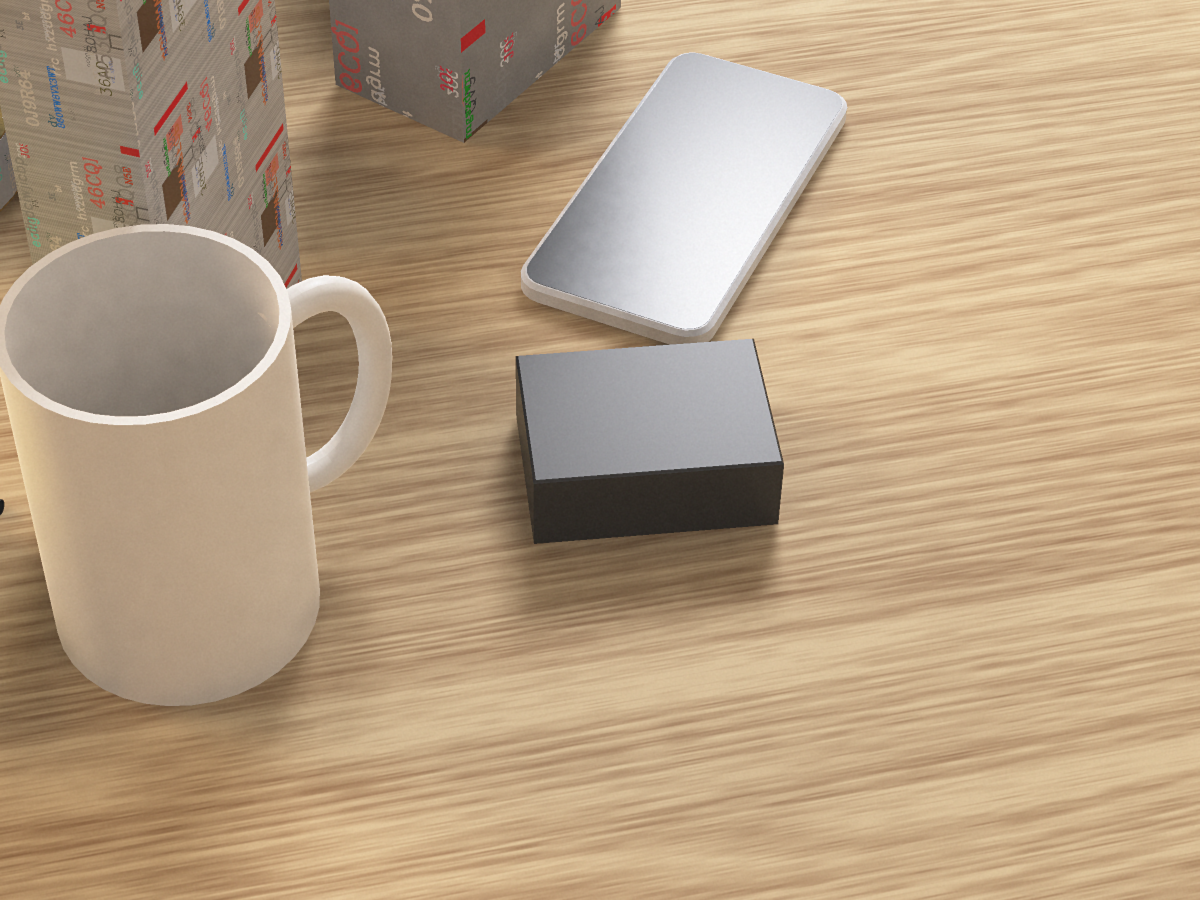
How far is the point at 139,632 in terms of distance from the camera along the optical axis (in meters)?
0.675

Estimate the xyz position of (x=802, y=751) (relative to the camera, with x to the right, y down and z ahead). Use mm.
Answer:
(57, 85, 690)

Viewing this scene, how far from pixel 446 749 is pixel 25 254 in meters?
0.258

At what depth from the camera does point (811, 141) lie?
34.16 inches

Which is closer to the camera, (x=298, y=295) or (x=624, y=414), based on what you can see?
(x=298, y=295)

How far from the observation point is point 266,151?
752mm

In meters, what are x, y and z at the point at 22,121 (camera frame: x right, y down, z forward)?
(-0.157, -0.089, 0.664)

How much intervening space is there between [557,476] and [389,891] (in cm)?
13.7

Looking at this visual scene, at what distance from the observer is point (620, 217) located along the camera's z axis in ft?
2.747

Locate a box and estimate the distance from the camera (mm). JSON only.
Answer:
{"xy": [647, 441], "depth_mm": 735}

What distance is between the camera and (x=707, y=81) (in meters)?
0.891

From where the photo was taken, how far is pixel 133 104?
649 millimetres

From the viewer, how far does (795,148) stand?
2.837ft

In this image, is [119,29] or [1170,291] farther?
[1170,291]

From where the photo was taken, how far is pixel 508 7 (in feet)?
2.828

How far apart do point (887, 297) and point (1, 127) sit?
12.00 inches

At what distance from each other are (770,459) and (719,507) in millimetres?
23

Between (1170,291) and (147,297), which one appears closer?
(147,297)
